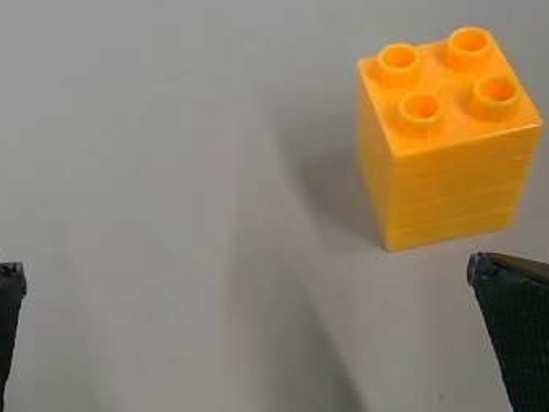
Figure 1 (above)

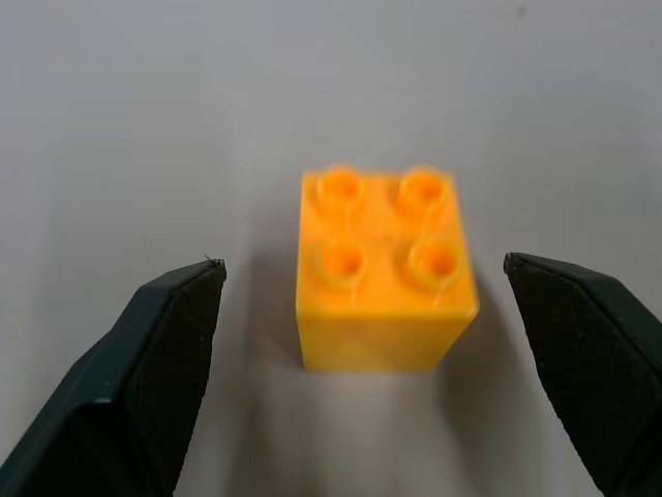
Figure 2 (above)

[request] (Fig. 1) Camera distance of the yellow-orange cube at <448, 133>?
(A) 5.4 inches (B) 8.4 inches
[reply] A
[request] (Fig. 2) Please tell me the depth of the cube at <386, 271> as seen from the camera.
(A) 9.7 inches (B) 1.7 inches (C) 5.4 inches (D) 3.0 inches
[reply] D
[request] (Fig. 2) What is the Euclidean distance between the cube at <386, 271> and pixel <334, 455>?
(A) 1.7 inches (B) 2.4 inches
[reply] A
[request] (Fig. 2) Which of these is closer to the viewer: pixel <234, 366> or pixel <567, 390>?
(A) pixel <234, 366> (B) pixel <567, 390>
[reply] B
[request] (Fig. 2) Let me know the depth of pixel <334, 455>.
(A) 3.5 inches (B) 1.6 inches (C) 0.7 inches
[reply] A
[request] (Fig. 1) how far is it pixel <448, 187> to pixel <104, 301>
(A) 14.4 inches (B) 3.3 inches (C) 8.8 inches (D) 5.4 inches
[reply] B
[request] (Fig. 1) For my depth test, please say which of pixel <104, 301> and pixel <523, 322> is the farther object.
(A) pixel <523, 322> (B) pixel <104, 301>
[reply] B
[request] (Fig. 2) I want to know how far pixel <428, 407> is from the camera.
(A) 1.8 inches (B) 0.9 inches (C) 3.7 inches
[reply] C
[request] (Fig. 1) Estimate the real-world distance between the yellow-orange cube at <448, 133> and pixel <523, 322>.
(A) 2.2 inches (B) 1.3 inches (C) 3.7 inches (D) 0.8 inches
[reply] A
